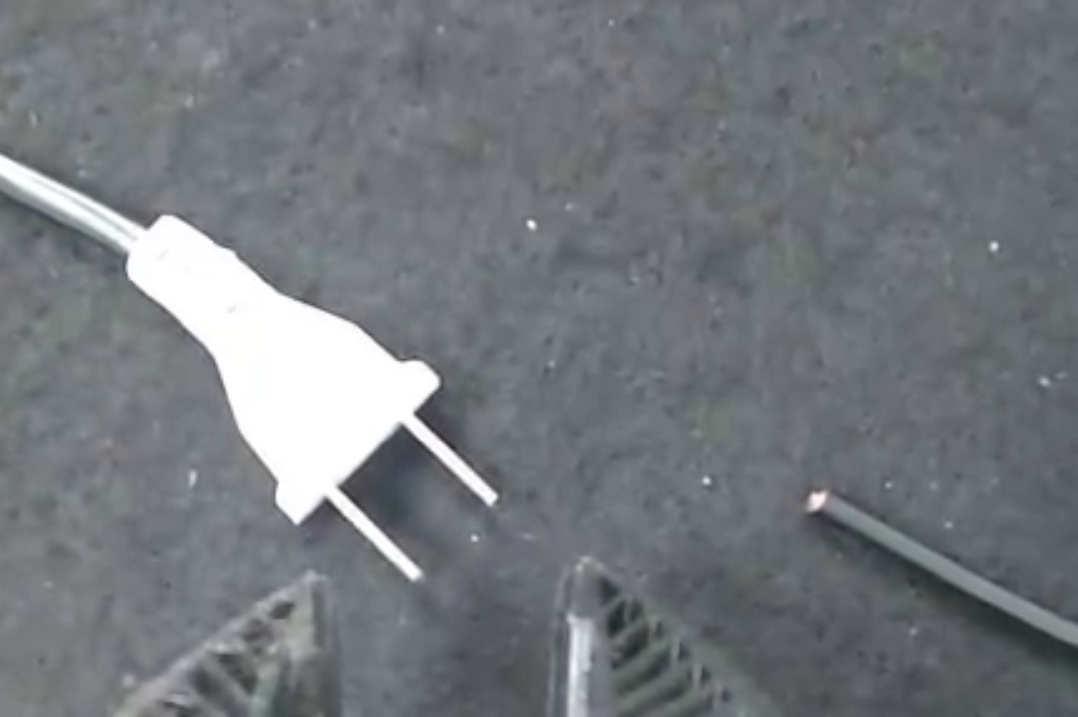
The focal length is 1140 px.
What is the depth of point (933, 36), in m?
0.147
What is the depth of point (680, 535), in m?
0.143
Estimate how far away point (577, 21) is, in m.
0.148
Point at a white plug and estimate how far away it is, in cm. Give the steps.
Position in the image: (317, 392)
Edge pixels: (262, 460), (344, 322)
Span in pixels = sqrt((344 - 262)^2 + (460 - 322)^2) = 161 px
Actual span ≈ 2.0 cm
Depth = focal length * actual span / span in pixels = 1140 * 2.0 / 161 = 14.2 cm
